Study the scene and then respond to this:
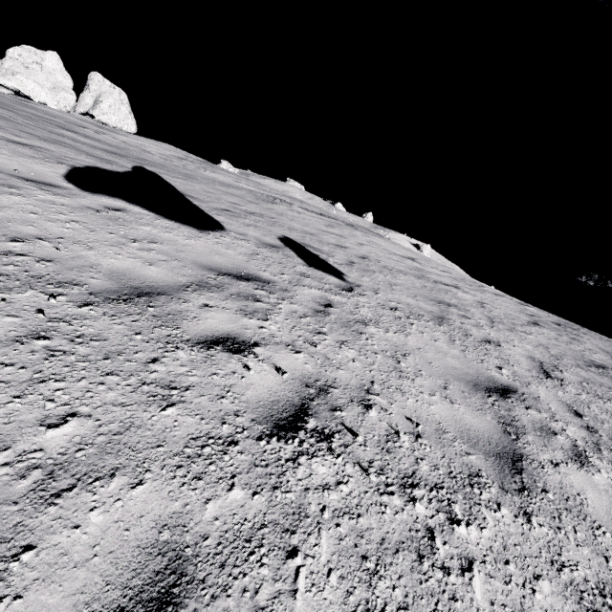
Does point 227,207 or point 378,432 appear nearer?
point 378,432

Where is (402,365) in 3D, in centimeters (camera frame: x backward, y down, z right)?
(-401, 78, 126)

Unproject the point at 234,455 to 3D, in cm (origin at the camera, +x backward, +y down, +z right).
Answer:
(-198, 97, -46)

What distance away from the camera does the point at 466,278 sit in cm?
1523

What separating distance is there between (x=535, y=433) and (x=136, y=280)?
197 inches

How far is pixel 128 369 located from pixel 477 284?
52.2ft

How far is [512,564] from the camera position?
199 centimetres

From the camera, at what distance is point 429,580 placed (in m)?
1.71

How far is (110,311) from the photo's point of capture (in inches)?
112

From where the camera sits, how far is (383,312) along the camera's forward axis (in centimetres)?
577

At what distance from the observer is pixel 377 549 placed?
1768mm

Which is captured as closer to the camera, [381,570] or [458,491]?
[381,570]

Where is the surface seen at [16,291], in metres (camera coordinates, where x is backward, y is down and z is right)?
(-2.62, -0.13, -2.48)

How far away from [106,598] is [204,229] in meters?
5.94

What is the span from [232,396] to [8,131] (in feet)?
33.4

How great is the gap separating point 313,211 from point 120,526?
57.9ft

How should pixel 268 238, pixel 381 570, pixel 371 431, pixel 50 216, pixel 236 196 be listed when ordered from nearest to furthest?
pixel 381 570, pixel 371 431, pixel 50 216, pixel 268 238, pixel 236 196

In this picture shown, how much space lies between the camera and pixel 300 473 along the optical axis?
80.1 inches

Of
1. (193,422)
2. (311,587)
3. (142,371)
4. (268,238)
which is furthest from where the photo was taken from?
(268,238)

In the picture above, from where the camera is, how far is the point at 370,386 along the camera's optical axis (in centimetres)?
329

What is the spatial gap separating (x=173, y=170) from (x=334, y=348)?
12.8 metres

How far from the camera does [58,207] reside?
4574mm

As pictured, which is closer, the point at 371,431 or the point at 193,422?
the point at 193,422
